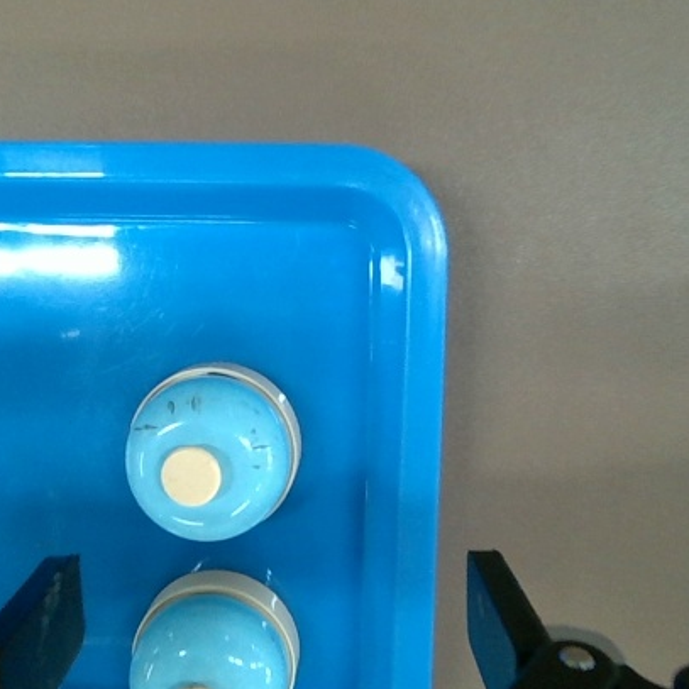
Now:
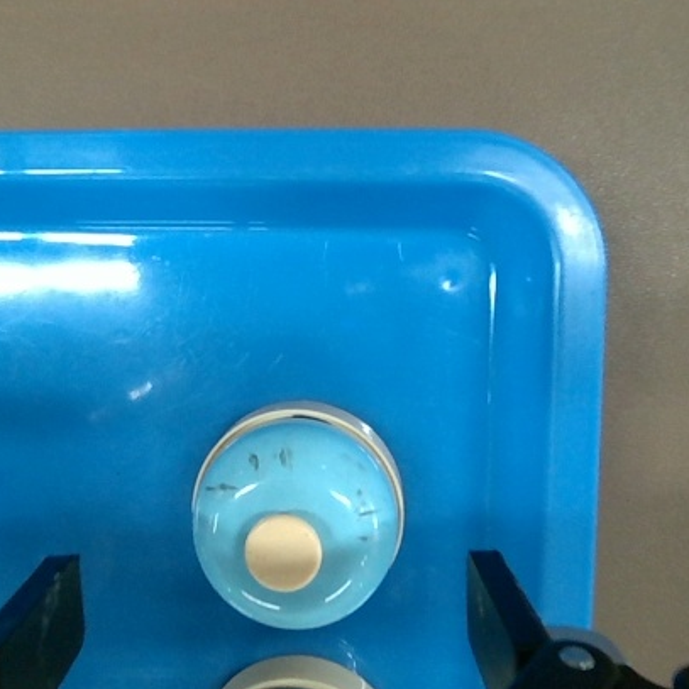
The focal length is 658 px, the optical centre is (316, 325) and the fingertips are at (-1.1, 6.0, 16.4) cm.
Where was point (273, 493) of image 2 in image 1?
[185, 431]
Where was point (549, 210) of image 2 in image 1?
[404, 210]
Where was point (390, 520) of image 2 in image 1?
[281, 455]
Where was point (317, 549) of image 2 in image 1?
[217, 474]
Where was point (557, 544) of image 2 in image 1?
[410, 480]
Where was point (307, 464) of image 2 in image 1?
[212, 409]
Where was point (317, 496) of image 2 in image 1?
[219, 434]
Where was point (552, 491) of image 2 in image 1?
[406, 433]
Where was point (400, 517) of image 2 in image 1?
[295, 456]
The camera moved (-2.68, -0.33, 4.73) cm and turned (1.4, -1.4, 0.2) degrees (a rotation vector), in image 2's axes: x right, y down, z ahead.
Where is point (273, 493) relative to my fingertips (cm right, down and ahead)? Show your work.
In image 1: (185, 431)
Lens distortion: small
With the camera's turn undone = (185, 431) rotated by (-1.4, 1.4, -0.2) degrees = (202, 447)
Parallax in x = 202 - 273 = -71 px
Pixels from centre = 202 - 316 = -114 px
Depth = (focal length * move right - pixels from centre * move ahead) / parallax = (658 * (-2.68) - (-114) * 4.73) / (-71) = (-1763.44 - (-539.22)) / (-71) = -1224.22 / (-71) = 17.2 cm
Right of the camera = (x - centre x) * depth / focal length = (273 - 316) * 17.2 / 658 = -1.1 cm
Down from the camera = (y - centre y) * depth / focal length = (493 - 325) * 17.2 / 658 = 4.4 cm
From the fingertips = (right, down, depth) - fingertips = (-1.1, 4.4, 17.2) - (-1.1, 6.0, 16.4) = (0.0, -1.6, 0.8) cm
Is that point where the fingertips would close? maybe
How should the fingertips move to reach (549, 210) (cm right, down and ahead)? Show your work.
In image 1: (404, 210)
Lens distortion: small
With the camera's turn undone = (404, 210) rotated by (-1.4, 1.4, -0.2) degrees = (420, 226)
Parallax in x = 420 - 549 = -129 px
Pixels from centre = 420 - 316 = 104 px
Depth = (focal length * move right - pixels from centre * move ahead) / parallax = (658 * (-2.68) - 104 * 4.73) / (-129) = (-1763.44 - 491.92) / (-129) = -2255.36 / (-129) = 17.5 cm
Right of the camera = (x - centre x) * depth / focal length = (549 - 316) * 17.5 / 658 = 6.2 cm
Down from the camera = (y - centre y) * depth / focal length = (210 - 325) * 17.5 / 658 = -3.1 cm
From the fingertips = (right, down, depth) - fingertips = (6.2, -3.1, 17.5) - (-1.1, 6.0, 16.4) = (7.3, -9.1, 1.1) cm
Is that point where the fingertips would close? no
